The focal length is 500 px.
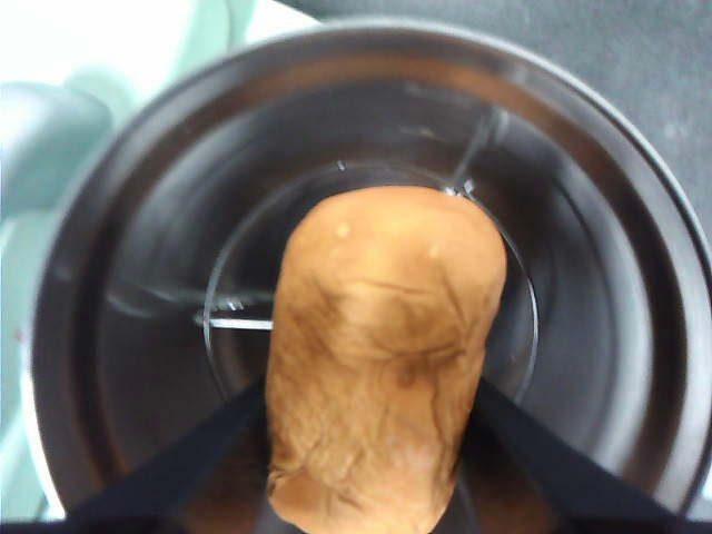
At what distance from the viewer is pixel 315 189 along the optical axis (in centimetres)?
13.4

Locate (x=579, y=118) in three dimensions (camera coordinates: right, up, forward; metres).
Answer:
(0.043, 0.030, 0.102)

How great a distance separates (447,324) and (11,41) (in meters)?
0.149

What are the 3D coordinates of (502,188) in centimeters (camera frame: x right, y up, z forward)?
(3.5, 1.9, 12.7)

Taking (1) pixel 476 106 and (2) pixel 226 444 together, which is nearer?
(2) pixel 226 444

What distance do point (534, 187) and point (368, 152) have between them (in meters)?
0.042

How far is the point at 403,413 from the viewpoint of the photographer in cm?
9.1

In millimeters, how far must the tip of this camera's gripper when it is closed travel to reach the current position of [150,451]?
57

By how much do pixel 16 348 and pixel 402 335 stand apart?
135mm

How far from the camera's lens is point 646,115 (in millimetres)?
239

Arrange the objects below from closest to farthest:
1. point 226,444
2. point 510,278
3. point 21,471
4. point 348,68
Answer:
point 226,444 → point 348,68 → point 510,278 → point 21,471

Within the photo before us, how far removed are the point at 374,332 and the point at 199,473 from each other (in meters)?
0.036

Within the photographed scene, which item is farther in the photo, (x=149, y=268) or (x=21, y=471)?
(x=21, y=471)

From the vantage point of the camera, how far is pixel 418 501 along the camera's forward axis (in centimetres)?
9.4

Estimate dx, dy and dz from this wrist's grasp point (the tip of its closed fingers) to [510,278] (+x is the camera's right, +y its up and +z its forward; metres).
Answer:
(0.039, 0.026, 0.015)

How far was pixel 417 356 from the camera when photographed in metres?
0.089

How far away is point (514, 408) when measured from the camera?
99mm

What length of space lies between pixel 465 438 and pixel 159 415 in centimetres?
7.8

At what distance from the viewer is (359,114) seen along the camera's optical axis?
0.121 m

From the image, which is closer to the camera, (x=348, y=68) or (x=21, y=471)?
(x=348, y=68)

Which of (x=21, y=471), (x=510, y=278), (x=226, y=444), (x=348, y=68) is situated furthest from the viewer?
(x=21, y=471)

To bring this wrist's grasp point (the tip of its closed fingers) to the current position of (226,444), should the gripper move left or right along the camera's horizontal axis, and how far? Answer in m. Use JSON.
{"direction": "left", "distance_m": 0.025}

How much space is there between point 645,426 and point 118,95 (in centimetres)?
16.2

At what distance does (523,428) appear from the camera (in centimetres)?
9.0

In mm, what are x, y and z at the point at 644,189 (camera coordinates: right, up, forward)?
(56, 15, 101)

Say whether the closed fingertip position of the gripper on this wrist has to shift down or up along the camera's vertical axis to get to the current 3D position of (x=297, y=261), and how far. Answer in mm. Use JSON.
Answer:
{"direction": "up", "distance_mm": 30}

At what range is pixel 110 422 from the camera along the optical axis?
0.119 metres
